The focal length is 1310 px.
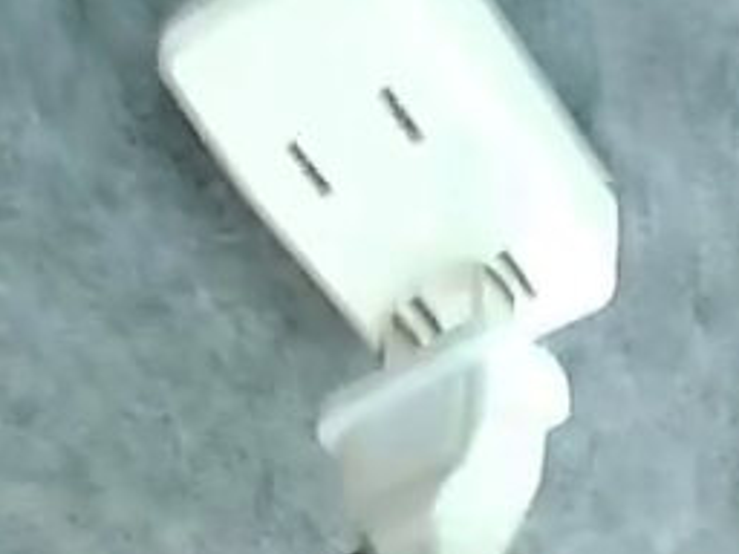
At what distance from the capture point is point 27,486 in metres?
0.205

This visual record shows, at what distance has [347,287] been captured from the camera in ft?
0.490

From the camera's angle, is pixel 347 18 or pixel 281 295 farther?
pixel 281 295

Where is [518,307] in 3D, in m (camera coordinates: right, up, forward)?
(0.016, -0.003, 0.145)

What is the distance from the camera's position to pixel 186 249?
179mm

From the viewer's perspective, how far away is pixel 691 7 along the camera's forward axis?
0.152 metres

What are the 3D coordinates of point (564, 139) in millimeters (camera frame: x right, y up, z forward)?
(22, 15, 145)

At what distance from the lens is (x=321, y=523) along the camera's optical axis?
20.1 cm

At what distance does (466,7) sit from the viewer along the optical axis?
0.140m

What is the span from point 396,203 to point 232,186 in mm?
35

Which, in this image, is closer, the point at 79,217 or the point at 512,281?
the point at 512,281

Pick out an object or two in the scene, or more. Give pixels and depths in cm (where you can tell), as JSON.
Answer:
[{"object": "white rectangular plastic outlet block", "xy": [385, 139], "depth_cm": 14.0}, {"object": "white plastic two-prong plug", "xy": [457, 431]}]

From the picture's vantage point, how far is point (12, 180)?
0.582ft

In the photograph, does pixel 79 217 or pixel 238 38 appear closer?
pixel 238 38

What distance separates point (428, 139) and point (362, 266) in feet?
0.057

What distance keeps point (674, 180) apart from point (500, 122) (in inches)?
1.38

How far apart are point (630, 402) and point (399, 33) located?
0.231 ft

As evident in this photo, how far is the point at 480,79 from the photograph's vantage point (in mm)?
136
